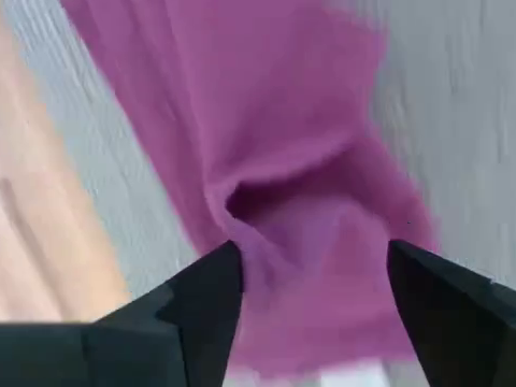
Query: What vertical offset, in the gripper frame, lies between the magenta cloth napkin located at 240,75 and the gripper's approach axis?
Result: Up: 5.4 centimeters.
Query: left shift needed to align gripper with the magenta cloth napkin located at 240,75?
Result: Yes.
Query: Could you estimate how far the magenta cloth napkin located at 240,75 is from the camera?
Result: 14.8 centimeters.
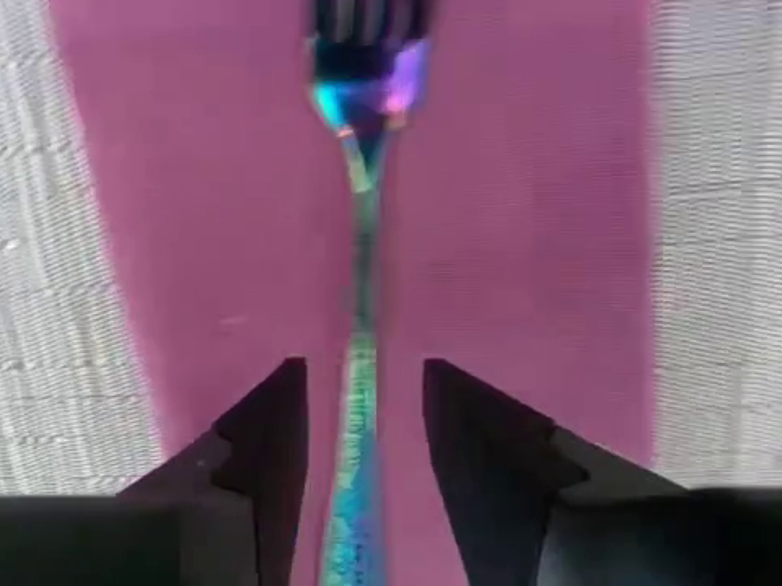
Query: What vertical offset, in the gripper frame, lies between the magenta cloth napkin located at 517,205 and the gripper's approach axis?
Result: Up: 3.3 centimeters.
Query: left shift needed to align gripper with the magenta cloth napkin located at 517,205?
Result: No.
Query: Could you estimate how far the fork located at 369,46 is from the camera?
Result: 10.8 centimeters.
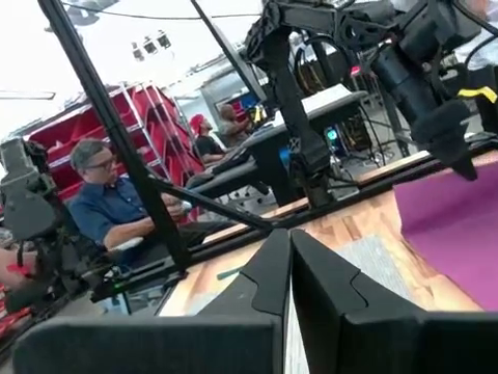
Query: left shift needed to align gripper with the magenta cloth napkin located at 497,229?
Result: No.
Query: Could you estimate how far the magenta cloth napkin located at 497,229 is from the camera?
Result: 43.0 centimeters.
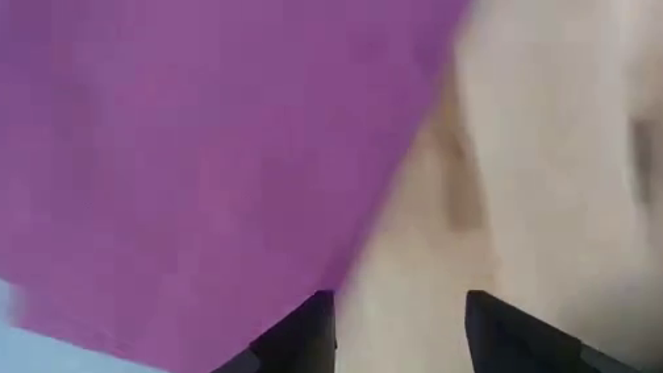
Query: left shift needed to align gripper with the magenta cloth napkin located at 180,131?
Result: Yes.
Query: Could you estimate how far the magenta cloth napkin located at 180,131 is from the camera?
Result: 12.9 centimeters.
